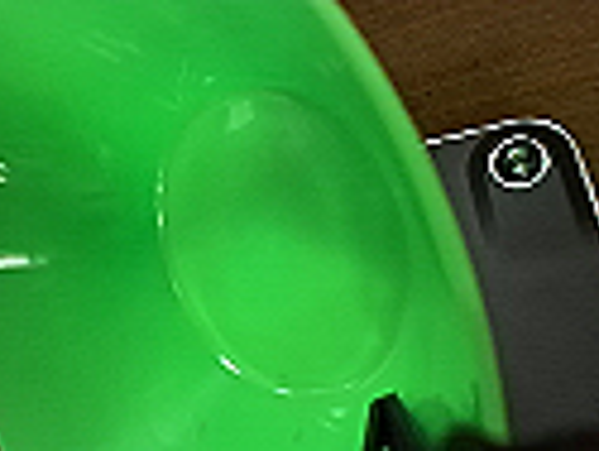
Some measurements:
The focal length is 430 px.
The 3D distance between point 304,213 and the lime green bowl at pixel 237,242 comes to 0.03 metres.
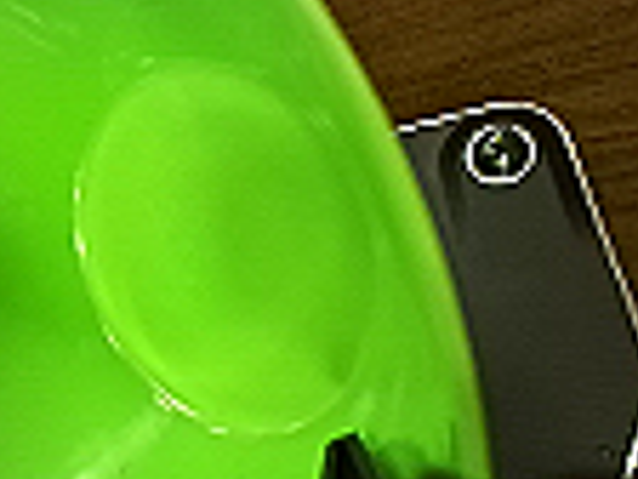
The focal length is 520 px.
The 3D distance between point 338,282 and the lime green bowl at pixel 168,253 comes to 0.06 metres.
